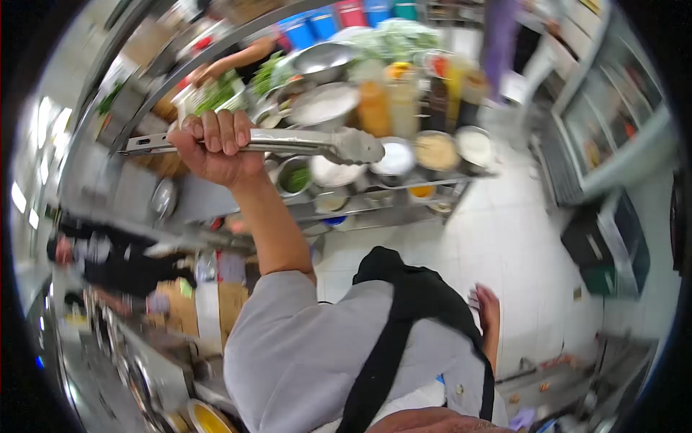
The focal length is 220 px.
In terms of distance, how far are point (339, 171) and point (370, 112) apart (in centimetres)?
16.6

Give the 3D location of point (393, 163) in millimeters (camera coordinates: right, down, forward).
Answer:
(110, -143, 554)

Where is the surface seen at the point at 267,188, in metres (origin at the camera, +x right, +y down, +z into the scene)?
(-0.112, -0.041, 0.279)

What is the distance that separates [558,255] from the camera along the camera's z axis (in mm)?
981

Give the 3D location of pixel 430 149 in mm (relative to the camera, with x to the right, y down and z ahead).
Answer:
(200, -176, 513)

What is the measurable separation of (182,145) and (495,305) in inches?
26.77

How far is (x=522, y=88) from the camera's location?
2.936 feet

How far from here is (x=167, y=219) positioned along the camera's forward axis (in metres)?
0.910

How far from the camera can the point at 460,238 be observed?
126.9 centimetres

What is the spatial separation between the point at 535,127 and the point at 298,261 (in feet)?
5.585

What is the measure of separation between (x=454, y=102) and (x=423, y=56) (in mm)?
235

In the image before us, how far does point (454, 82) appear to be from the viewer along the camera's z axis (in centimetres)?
45.8

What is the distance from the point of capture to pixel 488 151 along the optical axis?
19.90 inches

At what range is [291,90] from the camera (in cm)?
65.1

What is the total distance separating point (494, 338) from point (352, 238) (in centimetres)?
116.5

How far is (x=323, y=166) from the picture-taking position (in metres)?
0.549

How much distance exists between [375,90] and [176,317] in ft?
8.510

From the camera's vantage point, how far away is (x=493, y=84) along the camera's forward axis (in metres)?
0.410
